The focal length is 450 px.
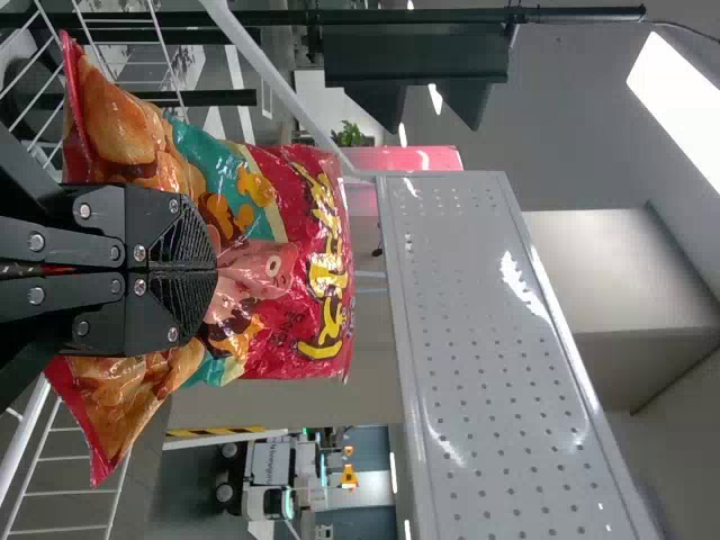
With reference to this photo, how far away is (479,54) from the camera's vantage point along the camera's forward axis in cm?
169.4

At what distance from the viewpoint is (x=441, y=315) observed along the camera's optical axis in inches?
19.11

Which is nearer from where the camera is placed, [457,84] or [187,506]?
[457,84]

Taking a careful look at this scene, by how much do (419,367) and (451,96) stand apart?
1579 mm

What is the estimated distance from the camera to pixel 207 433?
2164 mm

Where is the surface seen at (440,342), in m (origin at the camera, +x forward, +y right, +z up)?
(0.464, 0.079, -0.079)

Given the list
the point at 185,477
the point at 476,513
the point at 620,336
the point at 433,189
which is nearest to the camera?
the point at 476,513

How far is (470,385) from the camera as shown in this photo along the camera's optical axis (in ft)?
1.427

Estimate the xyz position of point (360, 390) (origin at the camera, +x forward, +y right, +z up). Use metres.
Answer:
(1.871, -0.019, -0.523)

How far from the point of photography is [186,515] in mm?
3387

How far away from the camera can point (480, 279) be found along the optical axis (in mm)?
520

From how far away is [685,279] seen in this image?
5.904 ft

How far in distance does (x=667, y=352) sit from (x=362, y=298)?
4.045 ft

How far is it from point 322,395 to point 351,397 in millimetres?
130

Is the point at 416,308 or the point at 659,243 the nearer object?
the point at 416,308

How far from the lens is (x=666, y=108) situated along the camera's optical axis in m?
1.914

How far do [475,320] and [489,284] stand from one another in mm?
57

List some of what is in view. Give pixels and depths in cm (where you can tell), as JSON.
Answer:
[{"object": "snack bag", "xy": [298, 326]}, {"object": "perforated white panel", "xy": [506, 360], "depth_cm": 45.5}]
